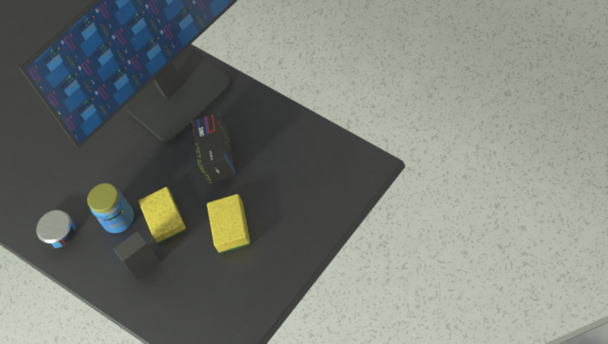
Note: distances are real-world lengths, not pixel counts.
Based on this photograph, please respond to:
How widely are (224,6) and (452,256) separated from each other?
1.095 meters

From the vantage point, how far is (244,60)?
512.7 cm

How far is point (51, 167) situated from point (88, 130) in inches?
8.02

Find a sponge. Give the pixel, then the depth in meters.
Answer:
(229, 223), 3.735 meters

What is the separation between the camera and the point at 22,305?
4.891m

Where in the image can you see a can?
[55, 228]

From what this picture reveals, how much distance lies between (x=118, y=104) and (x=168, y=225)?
0.305m

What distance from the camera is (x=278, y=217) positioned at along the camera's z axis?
3.757 meters

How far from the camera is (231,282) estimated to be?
3.705 m

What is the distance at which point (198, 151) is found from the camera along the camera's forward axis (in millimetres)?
3801

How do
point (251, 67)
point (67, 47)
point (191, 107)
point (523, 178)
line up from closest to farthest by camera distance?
point (67, 47), point (191, 107), point (523, 178), point (251, 67)

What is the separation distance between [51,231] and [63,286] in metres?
0.131

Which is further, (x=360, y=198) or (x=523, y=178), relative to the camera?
(x=523, y=178)

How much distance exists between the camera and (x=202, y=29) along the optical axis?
3.913 meters

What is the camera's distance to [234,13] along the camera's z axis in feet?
17.153

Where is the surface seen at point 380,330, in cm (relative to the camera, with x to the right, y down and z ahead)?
(20.5, 42.7, 455.7)

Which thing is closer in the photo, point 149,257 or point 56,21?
point 149,257

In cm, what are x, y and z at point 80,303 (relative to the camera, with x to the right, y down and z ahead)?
(-63.8, 37.6, 484.4)

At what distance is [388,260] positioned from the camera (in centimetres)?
465.8
